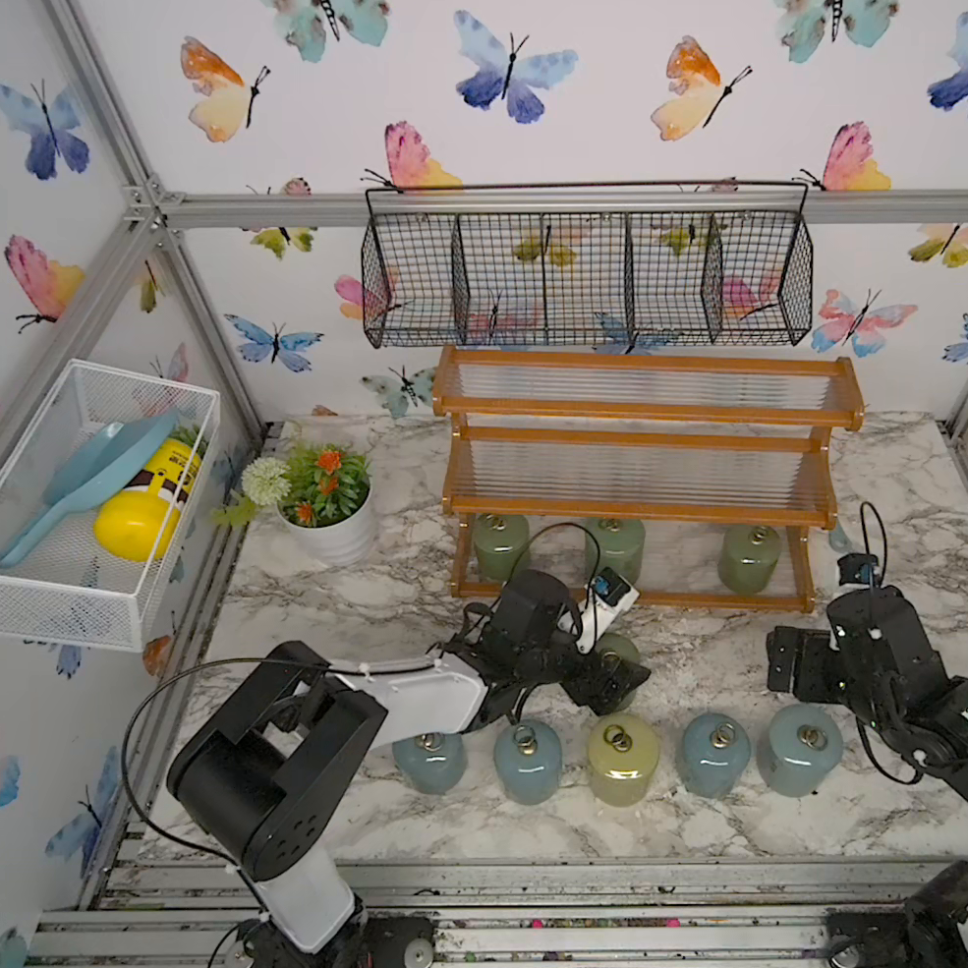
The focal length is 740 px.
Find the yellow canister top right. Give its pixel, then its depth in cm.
(623, 752), 80.1 cm
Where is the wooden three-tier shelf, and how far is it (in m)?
(707, 480), 1.165 m
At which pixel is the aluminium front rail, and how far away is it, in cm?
(632, 933), 77.4 cm
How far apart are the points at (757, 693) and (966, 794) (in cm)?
39.5
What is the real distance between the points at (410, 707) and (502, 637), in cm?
17.1
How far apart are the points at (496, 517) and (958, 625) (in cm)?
64.1
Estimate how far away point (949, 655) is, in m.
0.981
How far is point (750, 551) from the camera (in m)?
0.973
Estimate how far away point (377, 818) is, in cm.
84.6
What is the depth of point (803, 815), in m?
0.849
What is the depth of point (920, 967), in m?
0.718
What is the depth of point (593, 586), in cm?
78.5
